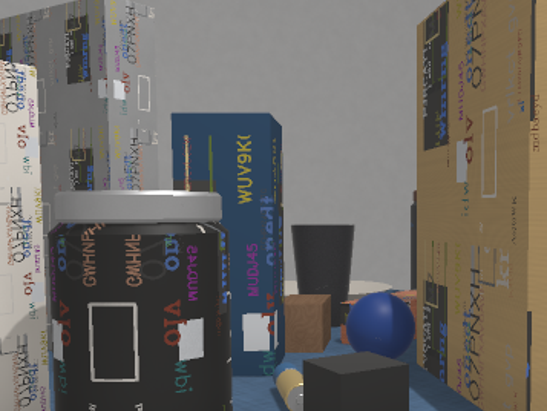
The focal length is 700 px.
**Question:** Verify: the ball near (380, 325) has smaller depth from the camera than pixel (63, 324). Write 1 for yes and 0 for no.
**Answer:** 0

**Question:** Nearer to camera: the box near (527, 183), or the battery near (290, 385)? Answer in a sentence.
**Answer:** Pretty sure it's the box.

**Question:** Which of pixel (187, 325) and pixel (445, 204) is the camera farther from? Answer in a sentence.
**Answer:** I think pixel (445, 204).

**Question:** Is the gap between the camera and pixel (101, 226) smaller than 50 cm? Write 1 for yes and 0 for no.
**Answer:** 1

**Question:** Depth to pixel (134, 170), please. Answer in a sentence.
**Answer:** I'd say 61.2 cm.

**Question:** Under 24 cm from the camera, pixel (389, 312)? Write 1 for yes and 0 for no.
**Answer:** 0

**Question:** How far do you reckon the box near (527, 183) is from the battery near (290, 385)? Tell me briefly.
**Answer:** Roughly 18.6 cm.

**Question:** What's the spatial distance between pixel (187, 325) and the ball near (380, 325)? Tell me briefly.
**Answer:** Just about 22.9 cm.

